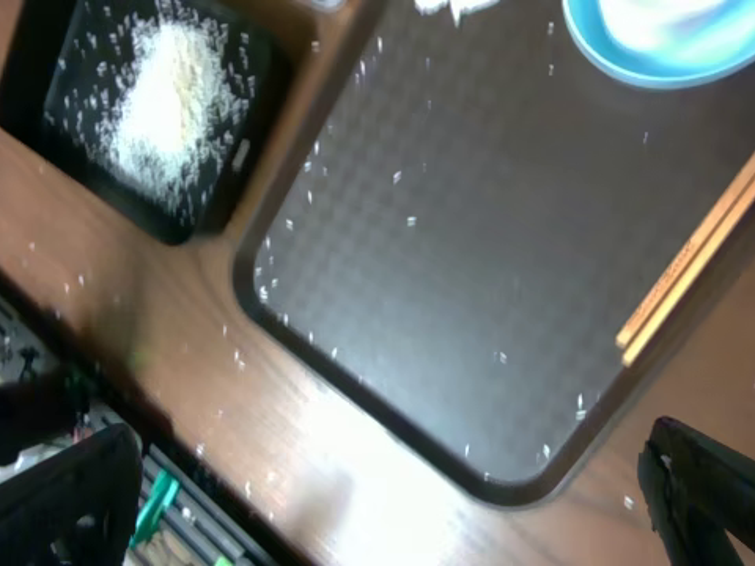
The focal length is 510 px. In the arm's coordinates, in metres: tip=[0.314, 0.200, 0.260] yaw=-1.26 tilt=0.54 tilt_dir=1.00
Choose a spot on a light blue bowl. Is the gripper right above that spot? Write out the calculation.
Light blue bowl: at (749, 25)
Going straight down, the gripper lands at: (525, 326)
Offset right in the picture ≈ 0.117 m
Offset up in the picture ≈ 0.167 m
Picture right, in the arm's axes = (cos(yaw), sin(yaw)) = (cos(-1.26), sin(-1.26)) = (0.306, -0.952)
Picture up, in the arm's axes = (-sin(yaw), cos(yaw)) = (0.952, 0.306)
Move = offset right × picture right + offset up × picture up = 0.117 × (0.306, -0.952) + 0.167 × (0.952, 0.306) = (0.195, -0.060) m
Goal = tip + move = (0.314, 0.200) + (0.195, -0.060) = (0.509, 0.140) m
Distance to move = √(0.195² + (-0.060)²) = 0.204 m
Lined up (within 0.02 m)? 0.204 ≥ 0.02, so no
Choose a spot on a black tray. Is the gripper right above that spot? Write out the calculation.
Black tray: at (458, 274)
Going straight down, the gripper lands at: (525, 326)
Offset right in the picture ≈ -0.047 m
Offset up in the picture ≈ 0.035 m
Picture right, in the arm's axes = (cos(yaw), sin(yaw)) = (cos(-1.26), sin(-1.26)) = (0.306, -0.952)
Picture up, in the arm's axes = (-sin(yaw), cos(yaw)) = (0.952, 0.306)
Move = offset right × picture right + offset up × picture up = -0.047 × (0.306, -0.952) + 0.035 × (0.952, 0.306) = (0.019, 0.055) m
Goal = tip + move = (0.314, 0.200) + (0.019, 0.055) = (0.333, 0.255) m
Distance to move = √(0.019² + 0.055²) = 0.058 m
Lined up (within 0.02 m)? 0.058 ≥ 0.02, so no
